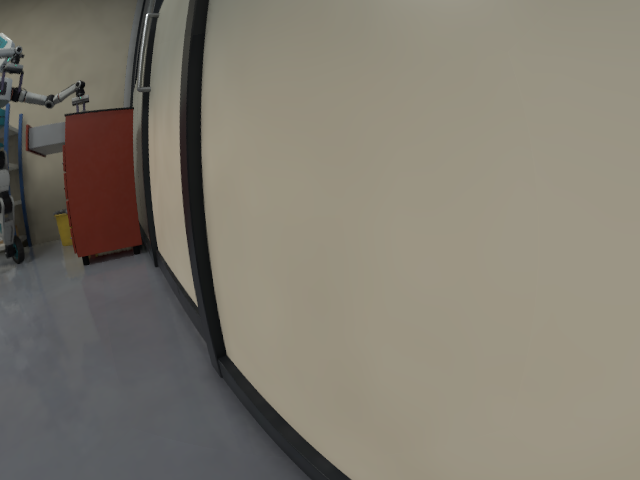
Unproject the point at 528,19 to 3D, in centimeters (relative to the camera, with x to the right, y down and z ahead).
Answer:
(10.3, -10.9, 7.8)

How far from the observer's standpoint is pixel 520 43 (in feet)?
0.284

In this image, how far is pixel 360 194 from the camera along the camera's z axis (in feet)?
0.622

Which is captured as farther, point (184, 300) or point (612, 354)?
point (184, 300)

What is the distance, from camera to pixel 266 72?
250 millimetres

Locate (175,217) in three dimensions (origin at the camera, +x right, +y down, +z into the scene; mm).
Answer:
(-410, -64, 714)

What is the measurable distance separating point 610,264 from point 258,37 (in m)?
0.360

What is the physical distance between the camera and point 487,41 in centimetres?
9.9

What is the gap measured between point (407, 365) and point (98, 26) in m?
3.470

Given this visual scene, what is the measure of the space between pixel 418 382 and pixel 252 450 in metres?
0.368

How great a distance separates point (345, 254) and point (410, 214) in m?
0.067

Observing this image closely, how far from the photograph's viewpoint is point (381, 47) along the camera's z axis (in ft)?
0.487

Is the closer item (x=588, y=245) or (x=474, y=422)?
(x=588, y=245)

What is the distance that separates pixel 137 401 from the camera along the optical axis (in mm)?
431

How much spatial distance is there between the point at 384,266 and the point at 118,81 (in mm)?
3087

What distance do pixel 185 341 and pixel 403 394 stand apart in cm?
66.9

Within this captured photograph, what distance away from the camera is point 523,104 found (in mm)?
97

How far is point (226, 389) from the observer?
1.679 feet

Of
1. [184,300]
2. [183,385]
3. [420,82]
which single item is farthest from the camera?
[184,300]

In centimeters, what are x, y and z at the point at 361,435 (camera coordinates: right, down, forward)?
(4.3, 20.4, 23.7)

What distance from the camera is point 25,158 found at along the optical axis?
4.728ft

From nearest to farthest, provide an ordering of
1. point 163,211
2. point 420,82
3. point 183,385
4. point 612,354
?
point 612,354, point 420,82, point 183,385, point 163,211

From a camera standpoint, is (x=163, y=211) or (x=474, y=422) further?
(x=163, y=211)
